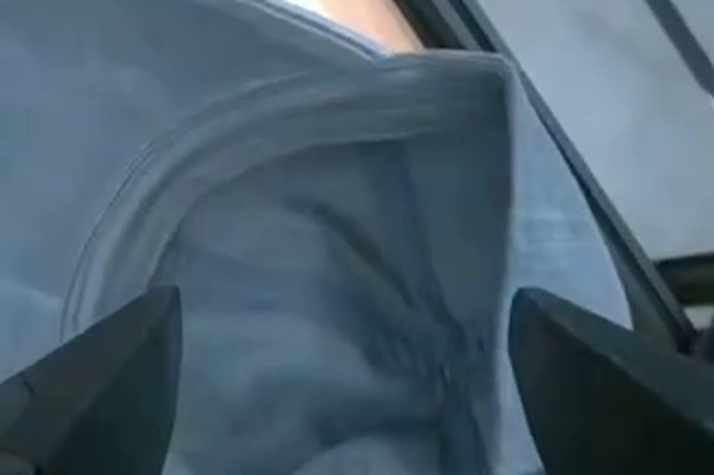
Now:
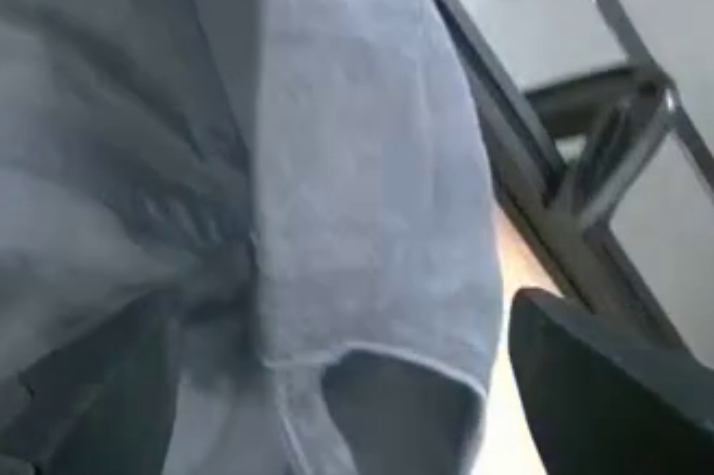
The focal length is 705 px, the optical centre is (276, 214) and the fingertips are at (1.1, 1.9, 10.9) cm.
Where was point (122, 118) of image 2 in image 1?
[366, 283]
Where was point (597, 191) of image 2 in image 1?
out of view
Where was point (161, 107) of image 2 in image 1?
[390, 275]
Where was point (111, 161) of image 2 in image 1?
[359, 312]
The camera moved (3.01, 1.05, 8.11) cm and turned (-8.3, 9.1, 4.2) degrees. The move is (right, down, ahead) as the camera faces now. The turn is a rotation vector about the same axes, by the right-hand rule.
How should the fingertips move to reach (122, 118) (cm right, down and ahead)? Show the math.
Match in image 1: (366, 283)
Lens distortion: small
With the camera's turn undone = (366, 283) rotated by (8.3, -9.1, -4.2) degrees = (254, 178)
Disparity in x = 254 - 122 = 132 px
Pixels from centre = 254 - 276 = -22 px
Depth = (focal length * move right - pixels from centre * move ahead) / disparity = (705 * 3.01 - (-22) * 8.11) / 132 = (2122.05 - (-178.42)) / 132 = 2300.47 / 132 = 17.4 cm
Right of the camera = (x - centre x) * depth / focal length = (122 - 276) * 17.4 / 705 = -3.8 cm
Down from the camera = (y - centre y) * depth / focal length = (118 - 214) * 17.4 / 705 = -2.4 cm
From the fingertips = (right, down, depth) - fingertips = (-3.8, -2.4, 17.4) - (1.1, 1.9, 10.9) = (-4.9, -4.3, 6.5) cm
Between the fingers? no
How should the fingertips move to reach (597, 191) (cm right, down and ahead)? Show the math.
Match in image 1: out of view, so can't triangulate
Estimated depth ≈ 24.1 cm
Right of the camera = (x - centre x) * depth / focal length = (597 - 276) * 24.1 / 705 = 11.0 cm
Down from the camera = (y - centre y) * depth / focal length = (191 - 214) * 24.1 / 705 = -0.8 cm
From the fingertips = (right, down, depth) - fingertips = (11.0, -0.8, 24.1) - (1.1, 1.9, 10.9) = (9.9, -2.7, 13.2) cm
Between the fingers? no
